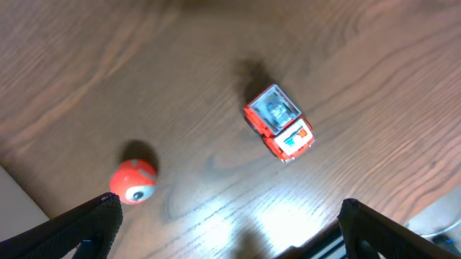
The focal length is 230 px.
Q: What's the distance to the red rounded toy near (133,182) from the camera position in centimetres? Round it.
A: I'd estimate 29 centimetres.
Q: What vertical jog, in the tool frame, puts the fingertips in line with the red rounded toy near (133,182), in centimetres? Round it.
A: Move the gripper 11 centimetres down.
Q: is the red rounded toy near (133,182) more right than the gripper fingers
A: no
